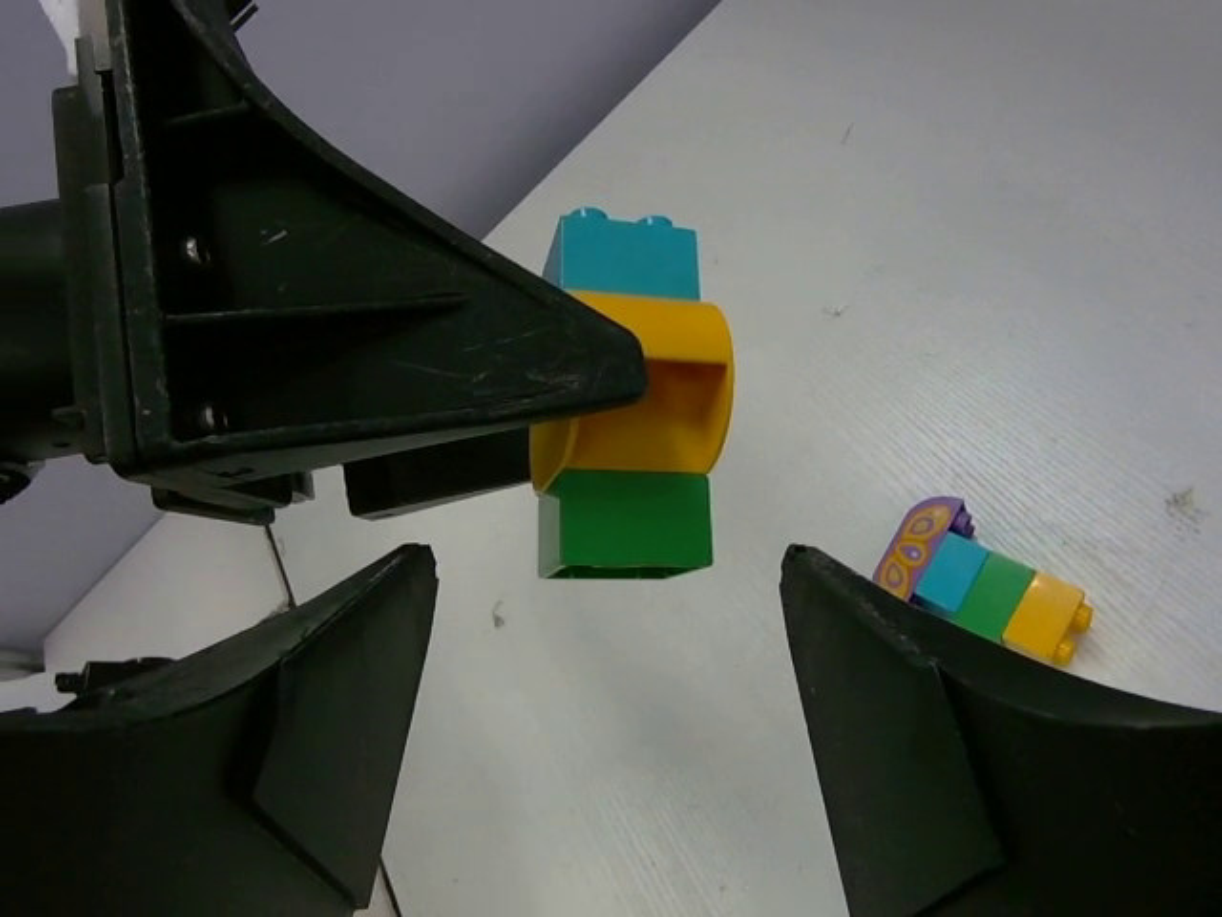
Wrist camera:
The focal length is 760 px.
Of the two, the lego seen at <1054, 612> and the square teal brick seen at <600, 253>, which is closest to the camera? Format: JSON
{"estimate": "square teal brick"}
In this picture, how far from the camera is the square green brick seen at <608, 524>, in mm? Format: JSON
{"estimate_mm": 151}
For the log: distance between the lego seen at <1054, 612> and the square green brick seen at <608, 524>, in mm? Format: JSON
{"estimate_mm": 238}
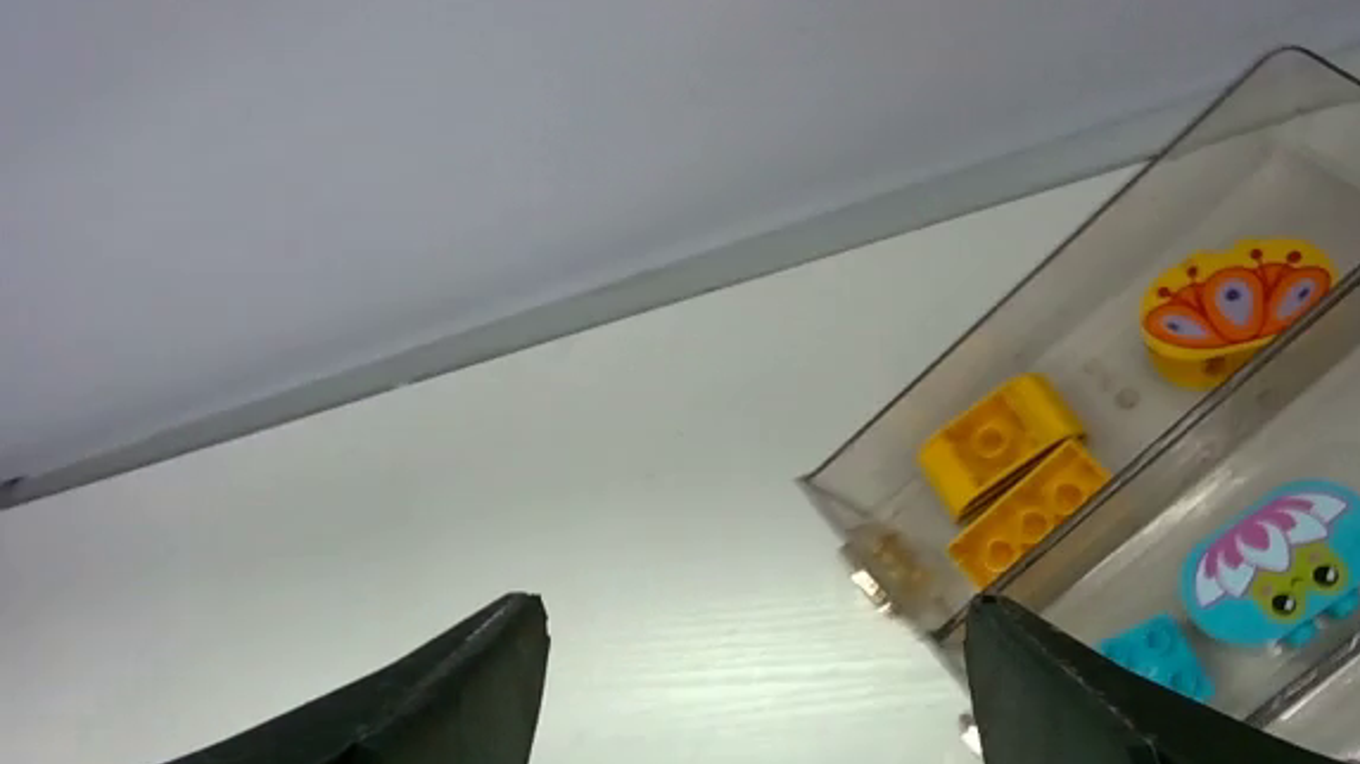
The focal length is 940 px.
In this picture, how far from the camera is the lego seen at <983, 449>, in mm? Format: JSON
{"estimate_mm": 365}
